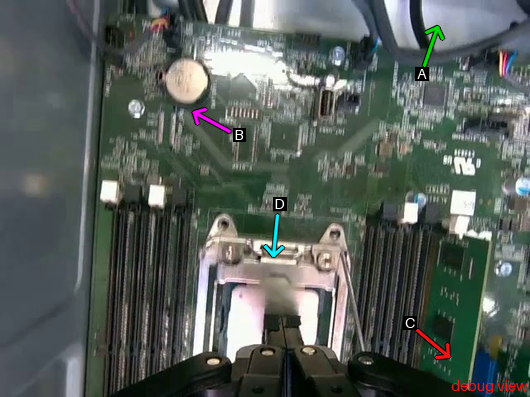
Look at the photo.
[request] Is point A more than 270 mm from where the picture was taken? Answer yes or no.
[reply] No.
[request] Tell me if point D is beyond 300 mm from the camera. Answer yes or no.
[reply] No.
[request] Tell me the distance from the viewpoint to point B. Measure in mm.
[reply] 159 mm.
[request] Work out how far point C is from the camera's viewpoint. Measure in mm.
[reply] 149 mm.
